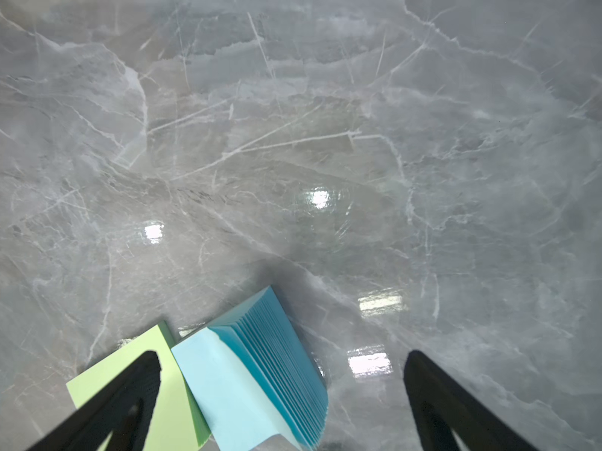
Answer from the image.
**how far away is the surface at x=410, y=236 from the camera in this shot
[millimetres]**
roughly 178 mm

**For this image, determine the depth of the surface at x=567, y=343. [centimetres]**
roughly 17.5 cm

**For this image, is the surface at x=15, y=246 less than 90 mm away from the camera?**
no

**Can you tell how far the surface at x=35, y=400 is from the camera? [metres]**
roughly 0.176 m

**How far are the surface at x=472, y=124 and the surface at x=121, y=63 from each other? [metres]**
roughly 0.260 m

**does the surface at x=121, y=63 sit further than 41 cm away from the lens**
no

